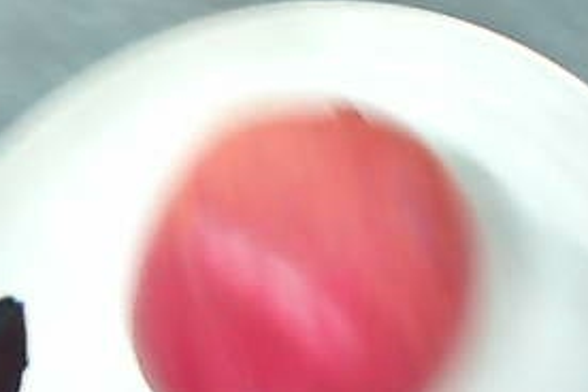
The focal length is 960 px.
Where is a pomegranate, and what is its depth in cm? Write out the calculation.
Pixel: (301, 301)
Endpoints: (156, 226), (459, 334)
Size in pixels = √((459 − 156)² + (334 − 226)²) = 322 px
Actual size ≈ 6.8 cm
Distance = focal length × actual size ÷ size in pixels = 960 × 6.8 ÷ 322 = 20.3 cm
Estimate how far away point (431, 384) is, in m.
0.198
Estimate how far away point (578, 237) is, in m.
0.251
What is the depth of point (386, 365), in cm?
18.7
